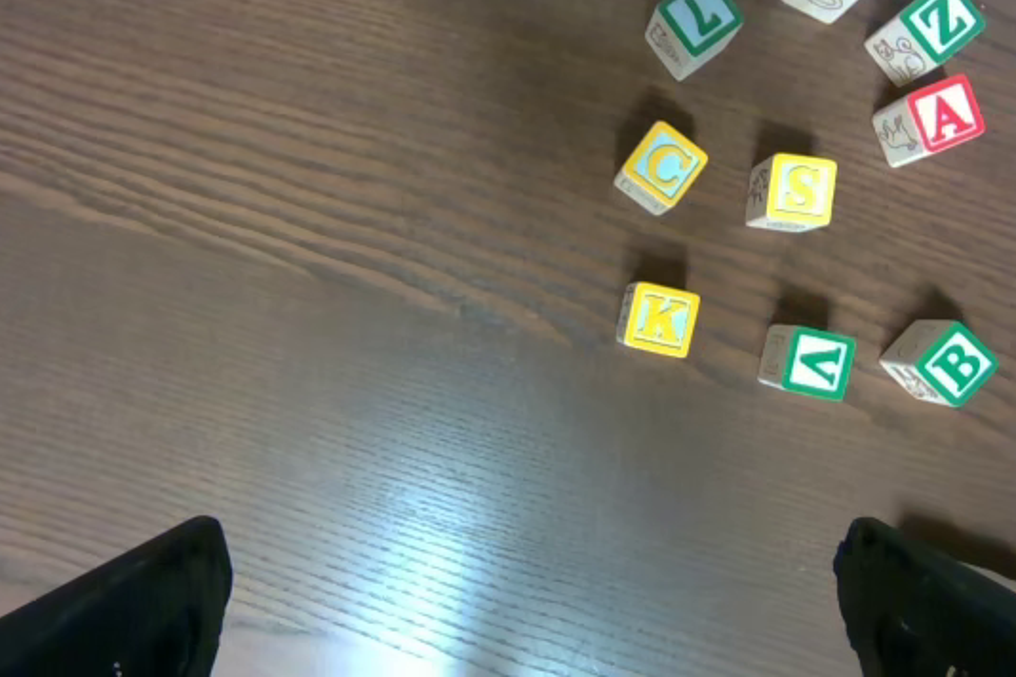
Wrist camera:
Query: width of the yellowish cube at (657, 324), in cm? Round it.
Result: 3 centimeters, roughly.
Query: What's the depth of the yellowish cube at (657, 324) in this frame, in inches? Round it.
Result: Roughly 11 inches.
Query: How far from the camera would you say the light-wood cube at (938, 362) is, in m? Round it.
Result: Maybe 0.29 meters.
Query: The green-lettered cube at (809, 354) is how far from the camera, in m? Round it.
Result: The green-lettered cube at (809, 354) sits about 0.29 meters away.
